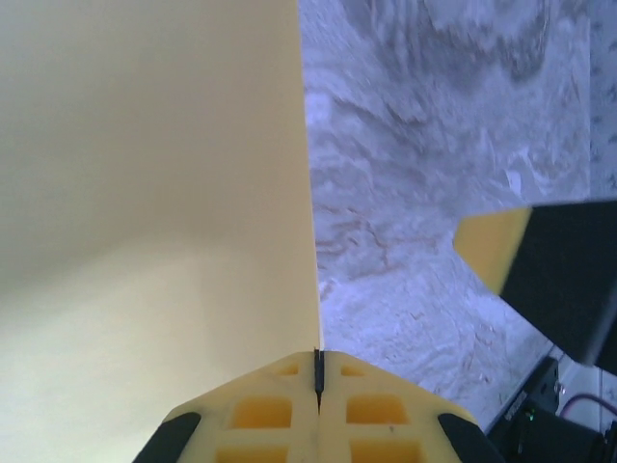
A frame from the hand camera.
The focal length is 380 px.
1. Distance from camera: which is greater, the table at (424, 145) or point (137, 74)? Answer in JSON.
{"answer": "table at (424, 145)"}
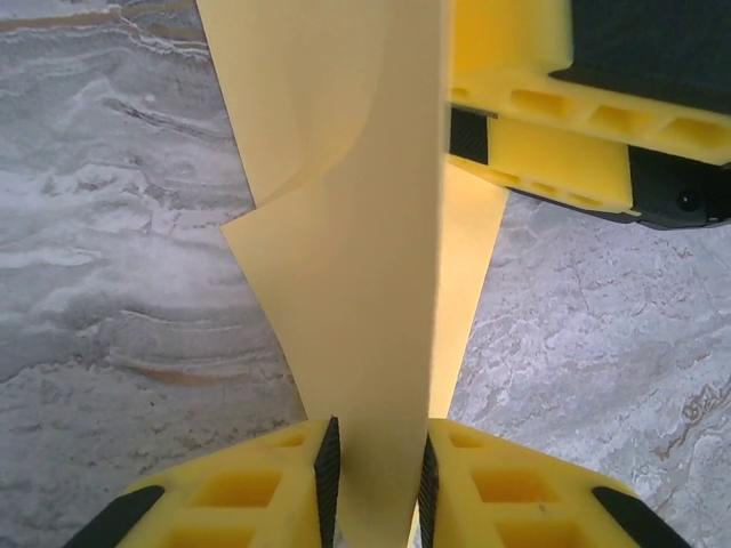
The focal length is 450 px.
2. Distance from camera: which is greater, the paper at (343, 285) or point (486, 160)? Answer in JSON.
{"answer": "point (486, 160)"}
